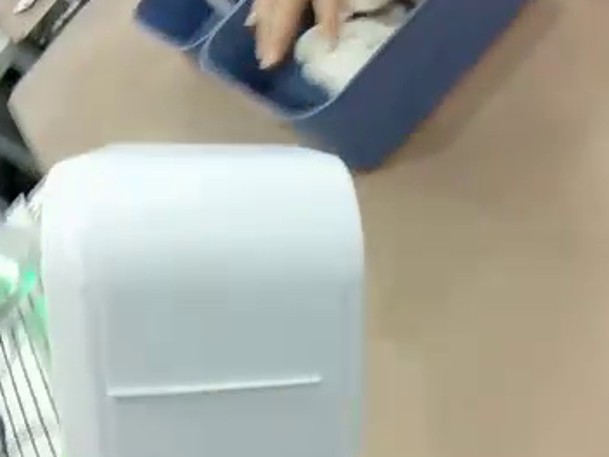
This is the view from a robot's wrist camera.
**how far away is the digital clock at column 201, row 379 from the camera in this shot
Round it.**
roughly 8 cm

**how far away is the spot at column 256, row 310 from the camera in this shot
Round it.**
roughly 9 cm

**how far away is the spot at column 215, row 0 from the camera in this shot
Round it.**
roughly 69 cm

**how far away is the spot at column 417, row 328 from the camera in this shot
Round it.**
roughly 44 cm

